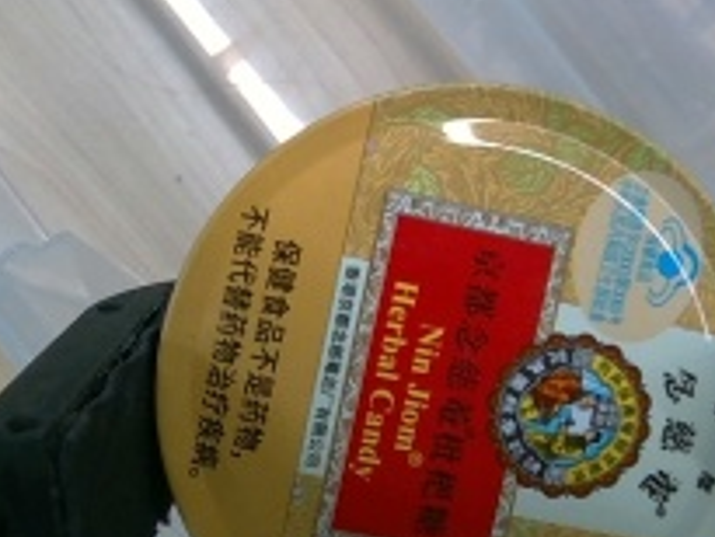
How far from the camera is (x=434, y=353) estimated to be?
0.259 feet

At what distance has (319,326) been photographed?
0.262 ft

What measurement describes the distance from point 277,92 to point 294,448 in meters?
0.209

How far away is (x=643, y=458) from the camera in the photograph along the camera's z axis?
3.06 inches

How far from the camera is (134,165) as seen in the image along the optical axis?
0.264m

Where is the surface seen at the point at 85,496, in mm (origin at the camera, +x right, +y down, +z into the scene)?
(-25, 21, 69)

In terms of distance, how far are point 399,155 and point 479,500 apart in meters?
0.037

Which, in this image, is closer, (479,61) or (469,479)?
(469,479)

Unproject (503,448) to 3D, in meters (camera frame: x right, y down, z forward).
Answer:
(0.015, 0.019, 0.078)

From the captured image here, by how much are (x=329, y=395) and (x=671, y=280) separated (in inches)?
1.49

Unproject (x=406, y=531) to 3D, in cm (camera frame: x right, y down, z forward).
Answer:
(0.5, 2.8, 7.9)

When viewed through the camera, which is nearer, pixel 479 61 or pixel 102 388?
pixel 102 388

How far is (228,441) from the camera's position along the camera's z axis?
81 mm

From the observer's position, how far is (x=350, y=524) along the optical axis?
0.080 m

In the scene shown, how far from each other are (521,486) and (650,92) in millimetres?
241

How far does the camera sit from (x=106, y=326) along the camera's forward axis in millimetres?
86

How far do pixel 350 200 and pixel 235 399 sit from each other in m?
0.024

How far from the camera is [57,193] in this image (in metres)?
0.261

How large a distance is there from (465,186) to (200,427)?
3.8 centimetres

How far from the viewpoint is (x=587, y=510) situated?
0.078 metres
